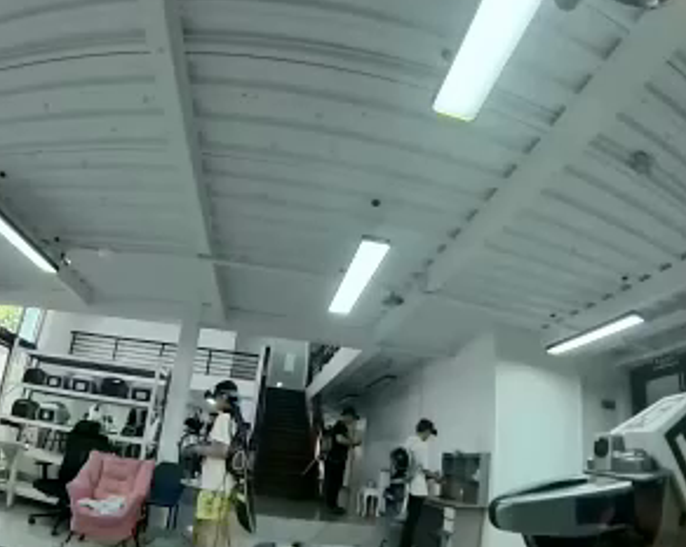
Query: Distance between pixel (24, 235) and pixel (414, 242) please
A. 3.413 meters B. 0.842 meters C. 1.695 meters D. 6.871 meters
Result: A
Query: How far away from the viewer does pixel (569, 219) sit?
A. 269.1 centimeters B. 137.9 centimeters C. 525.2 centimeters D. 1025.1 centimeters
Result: A
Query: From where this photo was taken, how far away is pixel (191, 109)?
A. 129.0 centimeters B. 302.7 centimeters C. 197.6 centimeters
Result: C
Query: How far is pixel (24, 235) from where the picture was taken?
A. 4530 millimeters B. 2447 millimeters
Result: B
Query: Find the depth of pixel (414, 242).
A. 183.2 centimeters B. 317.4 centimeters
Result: B
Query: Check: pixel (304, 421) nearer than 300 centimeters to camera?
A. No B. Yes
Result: A
